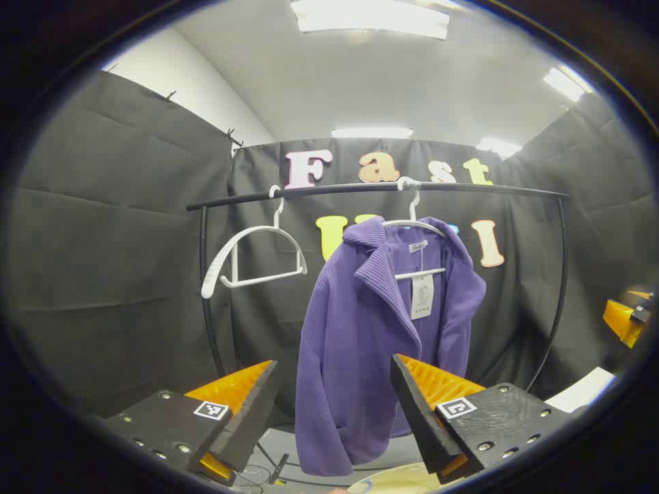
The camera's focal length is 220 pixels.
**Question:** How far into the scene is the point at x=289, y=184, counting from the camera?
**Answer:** roughly 1185 mm

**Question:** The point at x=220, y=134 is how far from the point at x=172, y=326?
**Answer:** roughly 1243 mm

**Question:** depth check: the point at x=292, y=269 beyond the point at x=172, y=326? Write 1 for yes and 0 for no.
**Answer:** 1

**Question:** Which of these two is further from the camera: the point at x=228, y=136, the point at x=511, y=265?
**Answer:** the point at x=228, y=136

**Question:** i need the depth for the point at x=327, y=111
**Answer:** roughly 2281 mm

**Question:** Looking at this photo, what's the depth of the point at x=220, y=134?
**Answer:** roughly 1086 mm

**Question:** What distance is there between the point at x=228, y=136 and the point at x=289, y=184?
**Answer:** roughly 618 mm

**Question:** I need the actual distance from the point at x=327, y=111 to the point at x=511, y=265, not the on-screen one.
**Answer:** roughly 2681 mm

